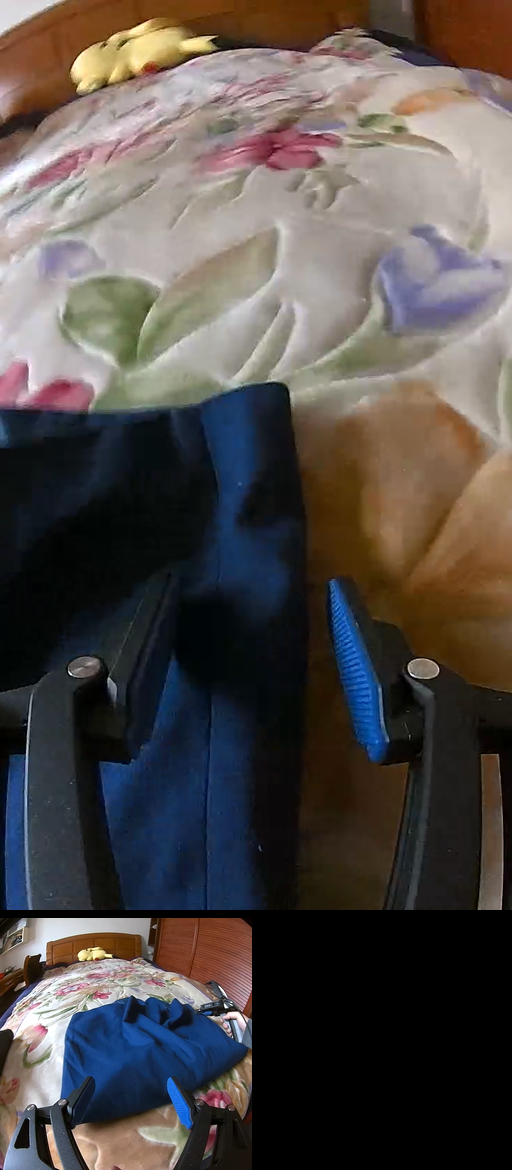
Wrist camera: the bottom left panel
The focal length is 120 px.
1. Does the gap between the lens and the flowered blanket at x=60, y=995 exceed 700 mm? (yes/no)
no
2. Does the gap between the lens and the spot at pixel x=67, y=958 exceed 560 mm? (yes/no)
yes
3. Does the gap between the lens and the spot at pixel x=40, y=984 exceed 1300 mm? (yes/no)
no
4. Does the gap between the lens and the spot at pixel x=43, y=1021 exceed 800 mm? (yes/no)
no
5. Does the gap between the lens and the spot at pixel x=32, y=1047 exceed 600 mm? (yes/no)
no
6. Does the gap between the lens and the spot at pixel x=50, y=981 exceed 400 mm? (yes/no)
yes
